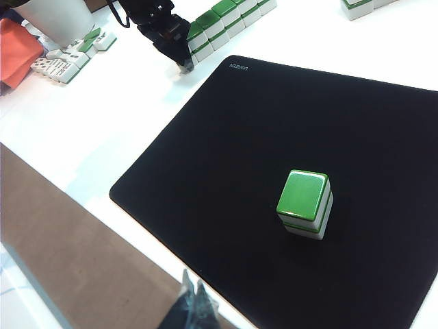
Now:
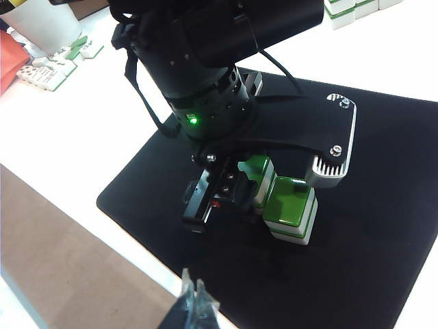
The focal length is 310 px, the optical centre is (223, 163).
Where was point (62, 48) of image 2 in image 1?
[75, 40]
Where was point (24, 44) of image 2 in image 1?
[38, 37]
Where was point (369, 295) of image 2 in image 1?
[385, 291]
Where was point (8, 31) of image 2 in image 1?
[23, 24]
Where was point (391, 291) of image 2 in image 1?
[408, 288]
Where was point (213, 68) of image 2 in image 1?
moved
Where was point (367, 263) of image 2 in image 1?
[383, 259]
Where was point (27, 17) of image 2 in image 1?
[41, 10]
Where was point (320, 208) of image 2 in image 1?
[335, 202]
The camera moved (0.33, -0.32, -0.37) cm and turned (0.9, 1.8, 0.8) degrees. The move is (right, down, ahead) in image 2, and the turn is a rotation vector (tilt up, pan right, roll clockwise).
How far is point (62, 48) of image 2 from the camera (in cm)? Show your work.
Match in image 1: (75, 40)
Lens distortion: small
With the camera's turn undone = (75, 40) rotated by (-0.9, -1.8, -0.8) degrees = (62, 46)
Disparity in y = 46 - 48 = -2 px, too small to triangulate
Estimated depth ≈ 78.2 cm
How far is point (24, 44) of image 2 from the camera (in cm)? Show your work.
Match in image 1: (38, 37)
Lens distortion: small
With the camera's turn undone = (38, 37) rotated by (-0.9, -1.8, -0.8) degrees = (24, 43)
Disparity in y = 43 - 44 = -1 px, too small to triangulate
Estimated depth ≈ 89.8 cm
